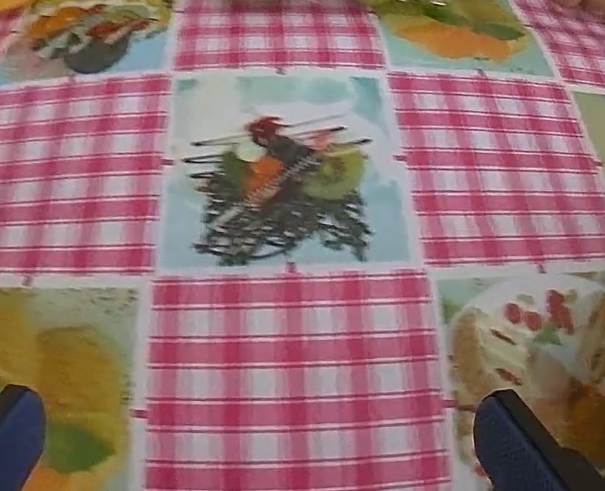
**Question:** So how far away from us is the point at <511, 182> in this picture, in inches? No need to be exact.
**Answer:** 10 in

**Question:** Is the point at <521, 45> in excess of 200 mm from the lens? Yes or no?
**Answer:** yes

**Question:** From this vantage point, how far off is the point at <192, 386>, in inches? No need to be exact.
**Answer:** 8 in

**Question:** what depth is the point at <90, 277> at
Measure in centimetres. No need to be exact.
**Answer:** 22 cm

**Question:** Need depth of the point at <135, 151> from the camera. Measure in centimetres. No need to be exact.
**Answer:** 25 cm

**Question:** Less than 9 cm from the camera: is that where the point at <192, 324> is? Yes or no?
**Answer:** no

